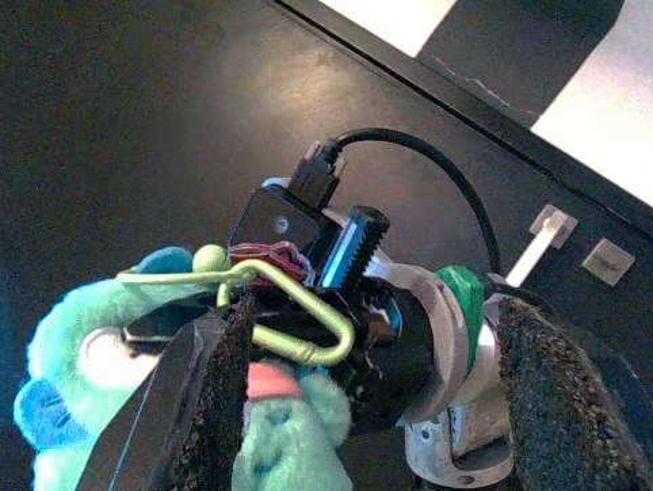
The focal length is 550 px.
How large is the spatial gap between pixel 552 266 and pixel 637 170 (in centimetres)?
15.3

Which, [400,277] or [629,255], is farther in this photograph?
[629,255]

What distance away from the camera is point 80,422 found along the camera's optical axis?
135mm

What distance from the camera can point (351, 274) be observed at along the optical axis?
19.6 cm

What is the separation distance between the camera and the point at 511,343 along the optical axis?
0.105 metres

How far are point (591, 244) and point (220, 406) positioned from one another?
670 mm

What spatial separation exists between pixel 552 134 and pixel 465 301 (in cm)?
56.4

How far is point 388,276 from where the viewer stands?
0.213 meters

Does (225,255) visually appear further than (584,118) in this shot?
No

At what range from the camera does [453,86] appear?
73.0 centimetres

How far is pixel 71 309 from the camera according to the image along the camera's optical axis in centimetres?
14.4

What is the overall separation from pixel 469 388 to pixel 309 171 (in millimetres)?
117

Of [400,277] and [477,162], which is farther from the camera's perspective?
[477,162]

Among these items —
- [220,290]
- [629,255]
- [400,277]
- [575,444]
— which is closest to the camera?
[575,444]

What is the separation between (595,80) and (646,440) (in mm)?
729

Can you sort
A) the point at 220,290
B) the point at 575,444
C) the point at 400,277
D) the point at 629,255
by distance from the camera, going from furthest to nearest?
the point at 629,255
the point at 400,277
the point at 220,290
the point at 575,444

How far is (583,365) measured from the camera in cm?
8.3

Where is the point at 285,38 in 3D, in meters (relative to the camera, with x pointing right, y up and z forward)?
(-0.059, 0.298, 0.796)

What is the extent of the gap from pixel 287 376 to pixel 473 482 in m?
0.175

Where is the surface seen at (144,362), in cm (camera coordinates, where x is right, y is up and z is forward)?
(-4.6, -3.0, 13.8)

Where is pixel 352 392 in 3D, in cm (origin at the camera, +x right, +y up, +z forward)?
(0.8, -4.7, 17.5)

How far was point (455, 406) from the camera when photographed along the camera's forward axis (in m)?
0.250

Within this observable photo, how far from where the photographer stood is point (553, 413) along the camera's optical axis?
0.085m
